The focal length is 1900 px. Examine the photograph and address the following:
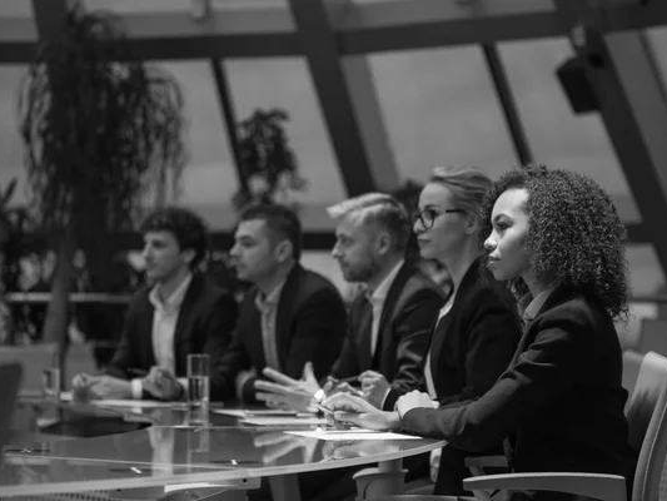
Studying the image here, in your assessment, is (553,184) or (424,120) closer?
(553,184)

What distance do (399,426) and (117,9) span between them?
11660mm

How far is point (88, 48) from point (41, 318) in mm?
2287

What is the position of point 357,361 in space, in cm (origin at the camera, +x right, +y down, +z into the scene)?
(8, 36, 616)

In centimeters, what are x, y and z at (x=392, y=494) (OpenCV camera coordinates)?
(14, 60, 466)

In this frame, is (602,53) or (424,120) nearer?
(602,53)

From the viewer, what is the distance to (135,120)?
1155 centimetres

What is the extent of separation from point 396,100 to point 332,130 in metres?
1.71

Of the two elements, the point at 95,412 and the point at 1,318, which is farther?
the point at 1,318

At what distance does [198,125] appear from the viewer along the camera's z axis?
16.7 m

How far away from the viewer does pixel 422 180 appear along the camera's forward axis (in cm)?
1548

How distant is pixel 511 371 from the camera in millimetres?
3882

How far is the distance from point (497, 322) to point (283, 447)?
1.06 m

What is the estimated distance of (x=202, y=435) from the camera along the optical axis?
434cm

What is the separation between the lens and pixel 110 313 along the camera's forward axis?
1367 cm

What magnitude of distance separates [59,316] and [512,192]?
7.55 m

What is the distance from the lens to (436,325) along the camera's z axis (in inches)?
203

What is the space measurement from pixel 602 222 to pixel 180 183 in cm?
1226

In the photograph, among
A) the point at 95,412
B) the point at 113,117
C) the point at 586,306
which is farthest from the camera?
the point at 113,117

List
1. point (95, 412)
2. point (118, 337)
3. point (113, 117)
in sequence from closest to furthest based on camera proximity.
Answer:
point (95, 412), point (113, 117), point (118, 337)

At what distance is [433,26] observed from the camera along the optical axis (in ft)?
43.8

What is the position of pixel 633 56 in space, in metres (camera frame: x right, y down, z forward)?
(2.05, -1.32, 12.99)

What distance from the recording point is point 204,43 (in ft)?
47.5
